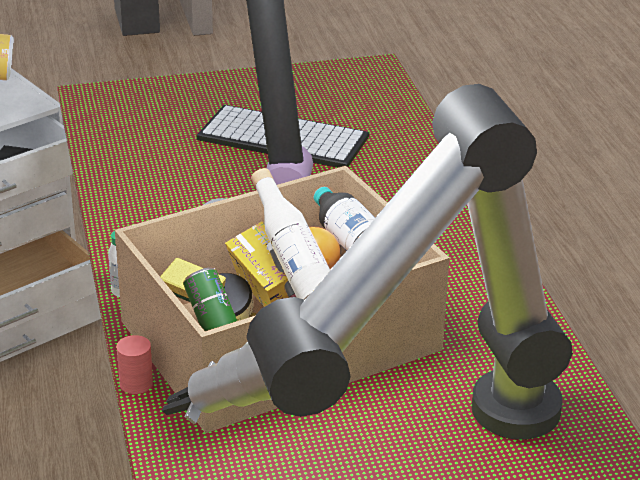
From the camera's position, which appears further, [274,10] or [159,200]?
[159,200]

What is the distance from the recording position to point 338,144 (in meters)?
2.685

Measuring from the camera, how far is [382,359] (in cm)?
213.6

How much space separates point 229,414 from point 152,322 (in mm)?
187

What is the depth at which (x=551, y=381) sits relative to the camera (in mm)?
2079

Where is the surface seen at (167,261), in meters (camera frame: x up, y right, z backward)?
(-0.033, -0.235, -2.219)

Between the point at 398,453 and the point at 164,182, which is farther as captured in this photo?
the point at 164,182

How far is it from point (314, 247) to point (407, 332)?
197mm

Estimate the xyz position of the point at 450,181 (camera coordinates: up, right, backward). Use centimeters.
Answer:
(7.1, 15.8, -173.8)

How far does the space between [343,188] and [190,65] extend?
2202 mm

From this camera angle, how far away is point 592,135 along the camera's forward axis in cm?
410.0

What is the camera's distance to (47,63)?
4433 millimetres

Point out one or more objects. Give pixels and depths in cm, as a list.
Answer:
- keyboard [314, 136]: 270.9 cm

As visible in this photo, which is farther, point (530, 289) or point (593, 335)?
point (593, 335)

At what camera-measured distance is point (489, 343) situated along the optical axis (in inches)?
78.87

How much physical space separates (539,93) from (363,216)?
2.254 meters

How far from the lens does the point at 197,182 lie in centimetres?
259.6

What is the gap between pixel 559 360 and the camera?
197.1 cm
